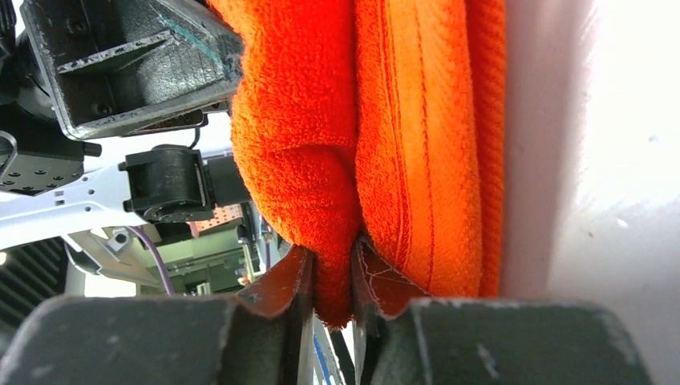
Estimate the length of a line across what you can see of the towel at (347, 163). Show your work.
Physical size ≈ 7.6 cm
Opposite edges: (237, 163), (502, 163)
Size in pixels = 502 - 237 = 265 px
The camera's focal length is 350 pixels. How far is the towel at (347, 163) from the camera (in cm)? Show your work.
Distance = focal length · physical size / size in pixels = 350 · 7.6 / 265 = 10.0 cm
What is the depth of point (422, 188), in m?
0.093
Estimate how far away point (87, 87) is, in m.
0.127
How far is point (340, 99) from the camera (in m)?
0.102
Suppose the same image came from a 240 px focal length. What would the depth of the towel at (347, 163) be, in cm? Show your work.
Distance = focal length · physical size / size in pixels = 240 · 7.6 / 265 = 6.9 cm
